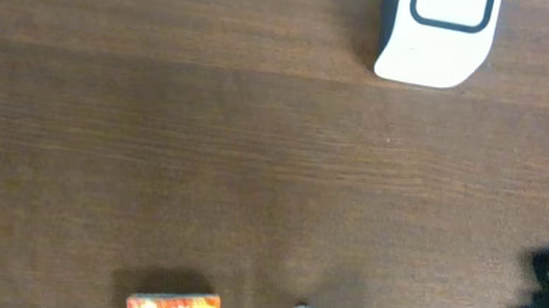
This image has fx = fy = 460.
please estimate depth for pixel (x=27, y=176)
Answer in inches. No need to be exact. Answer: Approx. 15 in.
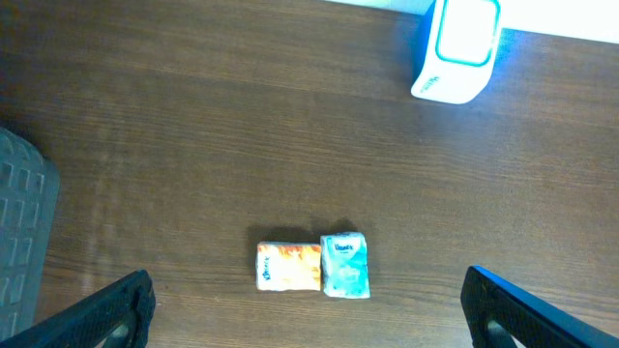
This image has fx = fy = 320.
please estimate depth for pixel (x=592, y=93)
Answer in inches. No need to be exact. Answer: Approx. 19 in.
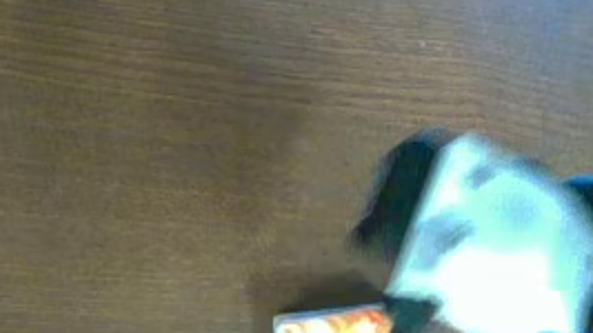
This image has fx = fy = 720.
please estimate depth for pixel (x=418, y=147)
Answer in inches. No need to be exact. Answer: Approx. 10 in.
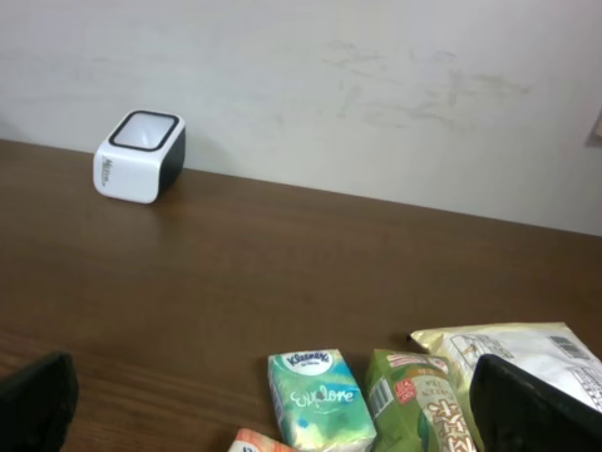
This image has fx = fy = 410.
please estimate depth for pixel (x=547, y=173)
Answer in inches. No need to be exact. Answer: Approx. 24 in.
